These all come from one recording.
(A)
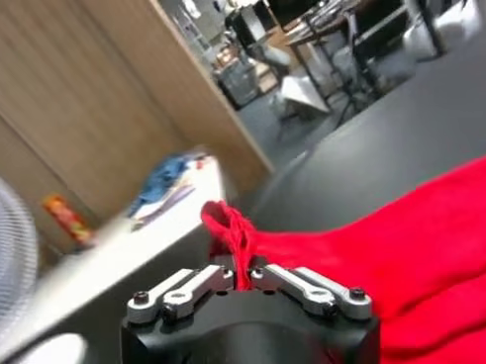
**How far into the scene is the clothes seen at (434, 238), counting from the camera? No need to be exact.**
11 inches.

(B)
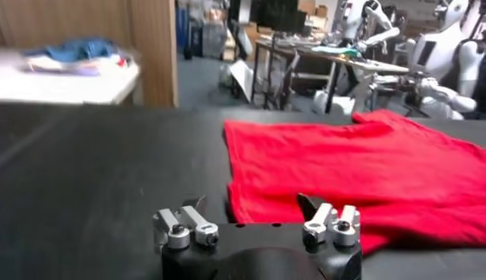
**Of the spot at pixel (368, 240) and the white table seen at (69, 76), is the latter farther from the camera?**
Yes.

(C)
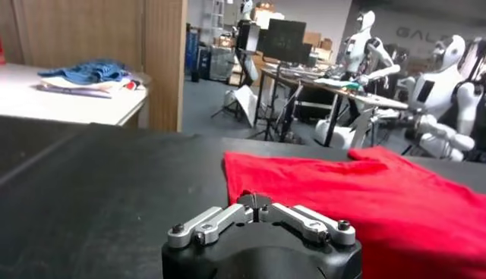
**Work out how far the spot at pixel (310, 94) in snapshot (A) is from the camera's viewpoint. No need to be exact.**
127 inches.

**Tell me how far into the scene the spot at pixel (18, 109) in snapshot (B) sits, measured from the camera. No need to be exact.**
18 inches.

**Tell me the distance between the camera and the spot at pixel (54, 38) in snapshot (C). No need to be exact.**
43 inches.

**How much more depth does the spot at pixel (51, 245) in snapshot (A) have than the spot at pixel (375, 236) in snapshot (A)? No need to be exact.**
39 inches.

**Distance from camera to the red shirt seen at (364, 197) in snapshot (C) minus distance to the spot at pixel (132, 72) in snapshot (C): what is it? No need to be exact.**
-23 inches.

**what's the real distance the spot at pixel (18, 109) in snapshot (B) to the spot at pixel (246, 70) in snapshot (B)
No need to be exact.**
122 inches.

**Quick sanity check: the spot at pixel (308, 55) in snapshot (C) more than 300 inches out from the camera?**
No.

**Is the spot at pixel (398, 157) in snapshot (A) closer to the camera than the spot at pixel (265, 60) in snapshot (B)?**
Yes.

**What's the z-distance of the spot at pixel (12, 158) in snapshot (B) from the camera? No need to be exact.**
13 inches.

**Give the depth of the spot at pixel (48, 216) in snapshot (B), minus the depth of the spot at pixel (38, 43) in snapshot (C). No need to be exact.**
-33 inches.

